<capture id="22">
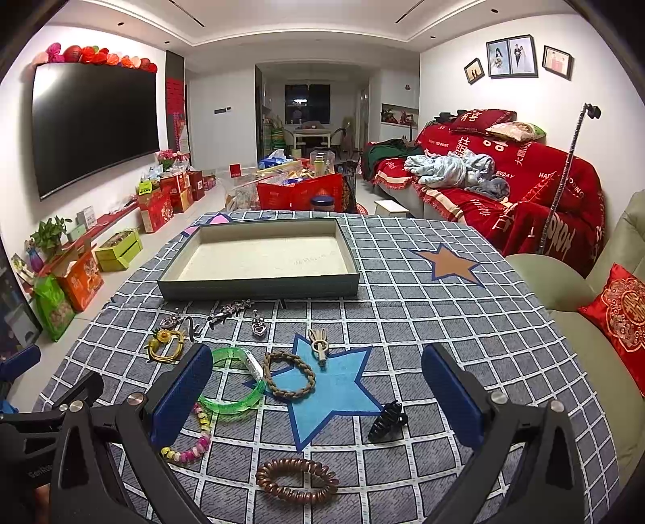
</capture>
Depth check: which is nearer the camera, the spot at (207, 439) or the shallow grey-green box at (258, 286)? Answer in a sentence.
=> Looking at the spot at (207, 439) and the shallow grey-green box at (258, 286), what sits nearer the lens is the spot at (207, 439).
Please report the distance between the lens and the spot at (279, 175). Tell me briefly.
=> The depth at the spot at (279, 175) is 1169 mm.
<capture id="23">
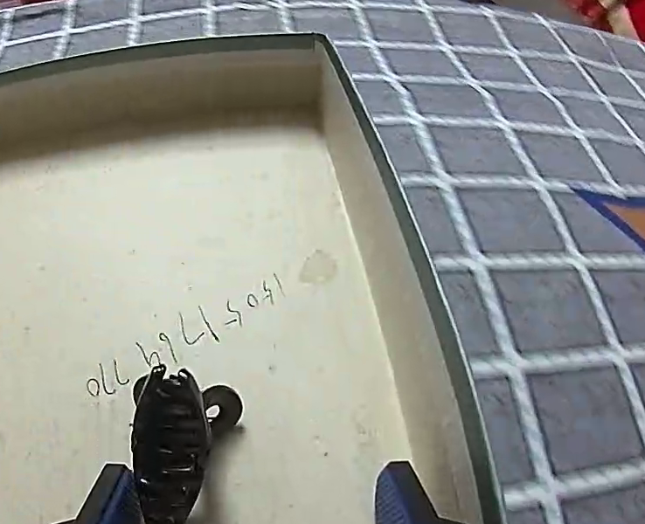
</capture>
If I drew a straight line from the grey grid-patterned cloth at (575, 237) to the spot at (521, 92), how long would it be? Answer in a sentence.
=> Between the grey grid-patterned cloth at (575, 237) and the spot at (521, 92), the distance is 100 mm.
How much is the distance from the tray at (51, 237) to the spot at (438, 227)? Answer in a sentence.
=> The tray at (51, 237) and the spot at (438, 227) are 132 mm apart.
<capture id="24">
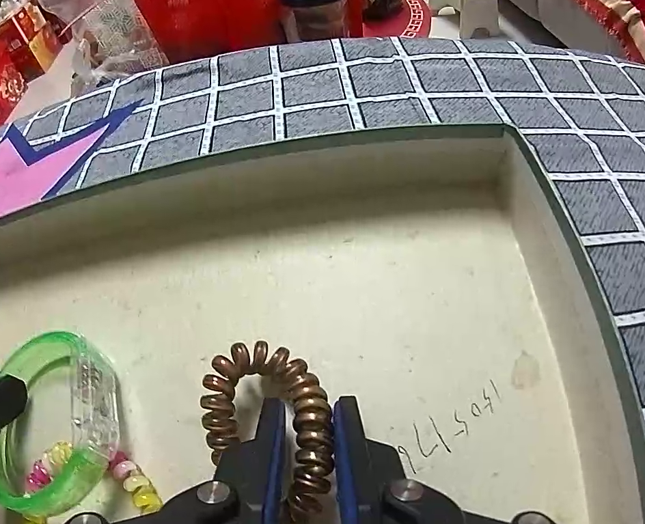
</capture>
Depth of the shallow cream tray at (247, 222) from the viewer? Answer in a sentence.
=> The distance between the camera and the shallow cream tray at (247, 222) comes out to 178 mm.
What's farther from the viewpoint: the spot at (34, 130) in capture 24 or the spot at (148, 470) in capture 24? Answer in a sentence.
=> Comparing how far the spot at (34, 130) in capture 24 and the spot at (148, 470) in capture 24 are from the camera, the farther is the spot at (34, 130) in capture 24.
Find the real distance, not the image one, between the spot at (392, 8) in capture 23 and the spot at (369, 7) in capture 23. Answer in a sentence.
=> The spot at (392, 8) in capture 23 and the spot at (369, 7) in capture 23 sit about 14 mm from each other.
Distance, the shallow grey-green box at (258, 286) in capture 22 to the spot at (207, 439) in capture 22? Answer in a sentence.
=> The segment joining the shallow grey-green box at (258, 286) in capture 22 and the spot at (207, 439) in capture 22 has a length of 200 mm.
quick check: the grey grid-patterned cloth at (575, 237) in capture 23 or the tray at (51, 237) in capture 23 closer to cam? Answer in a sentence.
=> For the grey grid-patterned cloth at (575, 237) in capture 23 versus the tray at (51, 237) in capture 23, closer to the camera is the tray.
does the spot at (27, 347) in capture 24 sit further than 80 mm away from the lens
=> Yes.
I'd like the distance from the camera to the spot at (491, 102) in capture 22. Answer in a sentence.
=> The photo places the spot at (491, 102) in capture 22 at a depth of 1464 mm.
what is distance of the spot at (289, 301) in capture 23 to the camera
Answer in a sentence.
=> The z-distance from the camera to the spot at (289, 301) in capture 23 is 155 mm.
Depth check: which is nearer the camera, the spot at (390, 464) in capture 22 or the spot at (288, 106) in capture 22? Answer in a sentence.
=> When the spot at (390, 464) in capture 22 and the spot at (288, 106) in capture 22 are compared by distance to the camera, the closer is the spot at (390, 464) in capture 22.
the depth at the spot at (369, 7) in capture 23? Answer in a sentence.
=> The photo places the spot at (369, 7) in capture 23 at a depth of 298 mm.
